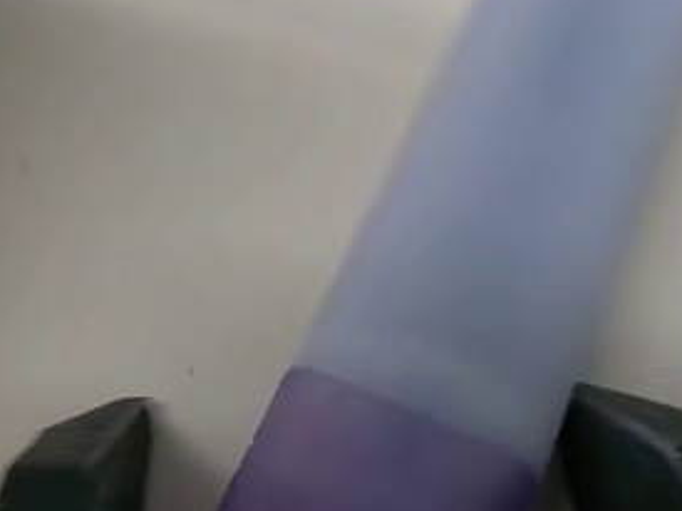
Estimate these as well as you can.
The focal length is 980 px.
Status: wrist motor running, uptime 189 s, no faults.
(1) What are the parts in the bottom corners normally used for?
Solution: gripping and holding objects
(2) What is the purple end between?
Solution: The purple end is between the two dark gripper fingers.
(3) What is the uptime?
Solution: The uptime is 189 s.
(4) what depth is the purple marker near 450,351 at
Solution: approximately 93 millimetres
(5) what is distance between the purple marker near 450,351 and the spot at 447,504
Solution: approximately 15 millimetres
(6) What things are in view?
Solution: a two-tone cylinder, two gripper fingers, a pale surface
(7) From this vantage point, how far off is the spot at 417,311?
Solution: approximately 95 millimetres
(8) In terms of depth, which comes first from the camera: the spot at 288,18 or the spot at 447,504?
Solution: the spot at 447,504
